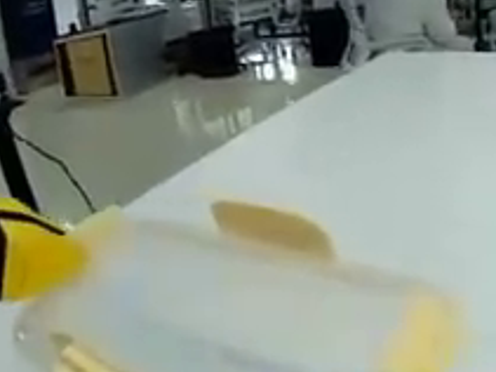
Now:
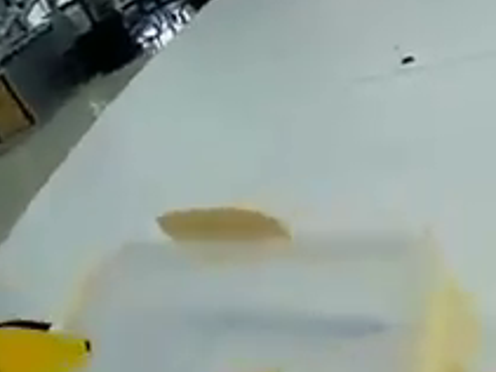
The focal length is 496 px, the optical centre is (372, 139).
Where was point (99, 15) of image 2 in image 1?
[215, 20]
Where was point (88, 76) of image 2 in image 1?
[181, 72]
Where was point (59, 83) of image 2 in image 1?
[154, 67]
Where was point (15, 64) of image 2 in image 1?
[119, 31]
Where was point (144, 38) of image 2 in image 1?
[247, 61]
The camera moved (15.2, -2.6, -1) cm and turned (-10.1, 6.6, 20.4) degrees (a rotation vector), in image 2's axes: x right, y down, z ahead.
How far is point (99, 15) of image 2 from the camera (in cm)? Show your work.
In image 1: (215, 20)
Lens distortion: too large to triangulate
Depth: about 403.5 cm
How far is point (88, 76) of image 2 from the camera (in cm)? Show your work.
In image 1: (181, 72)
Lens distortion: too large to triangulate
Depth: about 408.1 cm
